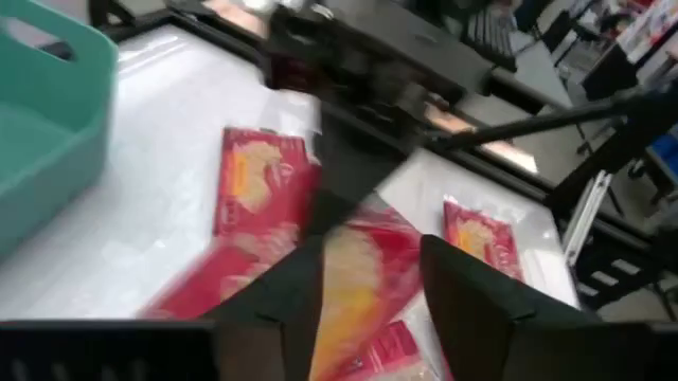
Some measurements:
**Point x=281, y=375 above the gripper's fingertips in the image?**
no

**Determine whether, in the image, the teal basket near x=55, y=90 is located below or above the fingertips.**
above

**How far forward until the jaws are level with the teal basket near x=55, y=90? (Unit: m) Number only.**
0.234

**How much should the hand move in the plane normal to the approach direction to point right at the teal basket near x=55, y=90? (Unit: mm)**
left 279 / up 38

